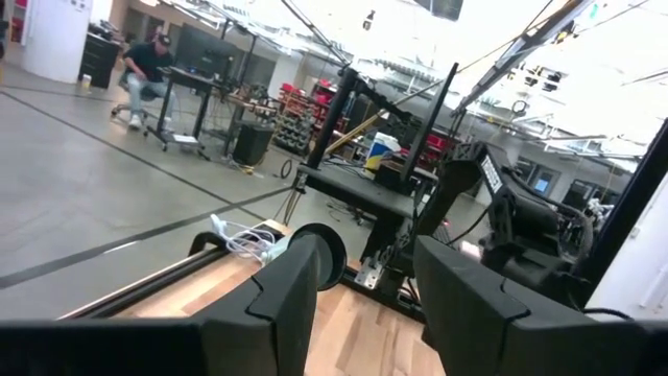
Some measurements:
- Pick the nearer of the point at (x=440, y=347) and the point at (x=579, y=327). Use a full sentence.
- Looking at the point at (x=440, y=347) and the point at (x=579, y=327), what sits nearer the lens is the point at (x=579, y=327).
- Camera-to-point at (x=167, y=214) range? A rough figure will do. Use a full sentence.
- The distance between the camera and the point at (x=167, y=214) comes out to 95 in.
- Depth to the point at (x=535, y=333), please. A rough figure will do. Use a full sentence.
- The distance between the camera and the point at (x=535, y=333) comes out to 2 in.
